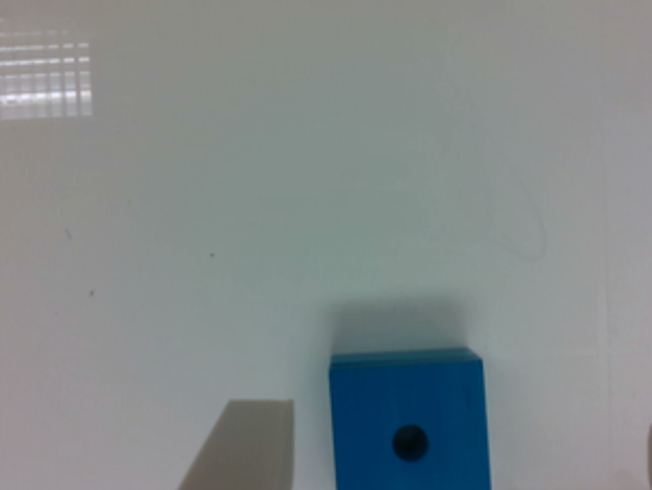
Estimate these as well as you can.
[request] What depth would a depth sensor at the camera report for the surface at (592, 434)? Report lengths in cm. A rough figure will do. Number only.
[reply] 151
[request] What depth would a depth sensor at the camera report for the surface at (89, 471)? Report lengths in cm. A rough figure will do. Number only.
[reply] 153
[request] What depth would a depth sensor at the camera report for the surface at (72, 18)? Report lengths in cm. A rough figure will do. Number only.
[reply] 150
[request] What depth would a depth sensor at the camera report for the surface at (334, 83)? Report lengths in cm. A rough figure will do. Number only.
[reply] 150
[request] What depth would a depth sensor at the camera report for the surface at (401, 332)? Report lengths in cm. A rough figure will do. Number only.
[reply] 151
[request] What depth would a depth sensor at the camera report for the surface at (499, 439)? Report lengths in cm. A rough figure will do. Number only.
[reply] 151
